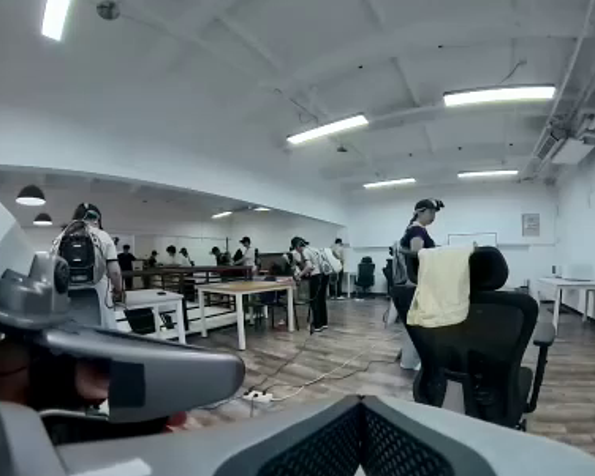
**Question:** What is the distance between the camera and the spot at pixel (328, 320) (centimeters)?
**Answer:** 378.9 cm

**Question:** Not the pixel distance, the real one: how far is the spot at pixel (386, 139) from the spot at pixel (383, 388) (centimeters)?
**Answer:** 416.6 cm

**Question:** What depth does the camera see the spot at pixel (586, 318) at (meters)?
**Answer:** 1.890 m

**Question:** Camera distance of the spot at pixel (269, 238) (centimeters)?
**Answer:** 584.8 cm

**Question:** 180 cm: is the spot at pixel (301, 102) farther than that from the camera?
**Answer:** Yes

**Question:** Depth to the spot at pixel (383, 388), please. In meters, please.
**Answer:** 1.541 m

